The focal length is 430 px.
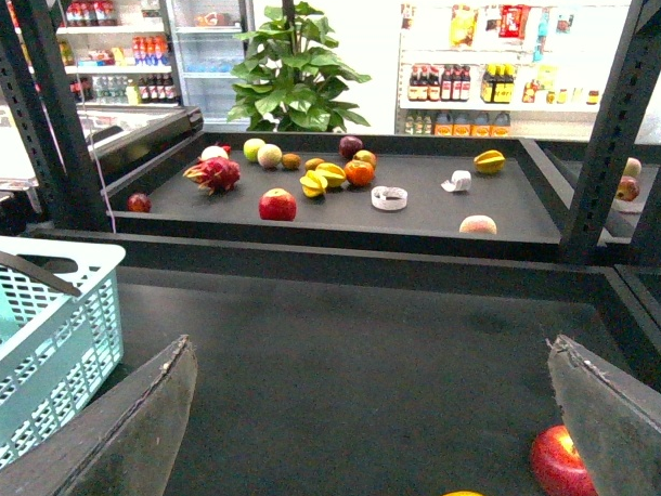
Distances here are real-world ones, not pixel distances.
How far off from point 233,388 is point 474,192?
0.868 meters

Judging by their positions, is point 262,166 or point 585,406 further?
point 262,166

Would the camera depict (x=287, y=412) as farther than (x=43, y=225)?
No

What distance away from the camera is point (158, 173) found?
4.154 feet

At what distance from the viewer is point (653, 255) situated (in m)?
0.781

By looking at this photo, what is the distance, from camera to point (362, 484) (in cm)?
50.5

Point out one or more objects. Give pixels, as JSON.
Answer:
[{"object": "nearby red apple", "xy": [560, 465]}]

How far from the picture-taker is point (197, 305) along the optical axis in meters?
0.794

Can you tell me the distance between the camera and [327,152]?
5.065 ft

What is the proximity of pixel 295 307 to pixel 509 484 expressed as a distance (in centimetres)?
43.0

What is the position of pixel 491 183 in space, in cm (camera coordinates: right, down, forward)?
(46.6, -18.7, 125.1)

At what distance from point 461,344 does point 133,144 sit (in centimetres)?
105.3

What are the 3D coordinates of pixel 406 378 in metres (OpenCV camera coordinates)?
(0.113, 0.193, 0.638)

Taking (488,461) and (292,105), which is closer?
(488,461)

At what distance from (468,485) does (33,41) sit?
38.69 inches

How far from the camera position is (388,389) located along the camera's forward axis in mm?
622

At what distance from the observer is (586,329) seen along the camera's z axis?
2.343 feet

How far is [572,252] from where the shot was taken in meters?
0.791
